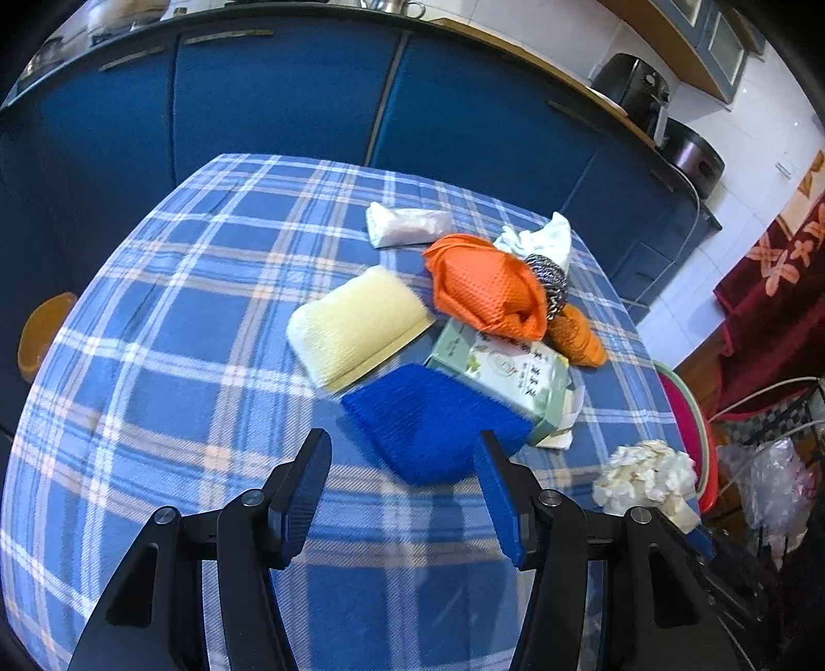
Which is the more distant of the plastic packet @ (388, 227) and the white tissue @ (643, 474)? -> The plastic packet
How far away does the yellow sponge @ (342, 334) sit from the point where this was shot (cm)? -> Approximately 16 centimetres
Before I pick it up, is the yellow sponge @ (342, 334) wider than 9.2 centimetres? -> No
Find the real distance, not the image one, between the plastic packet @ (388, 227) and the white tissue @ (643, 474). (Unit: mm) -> Approximately 243 millimetres
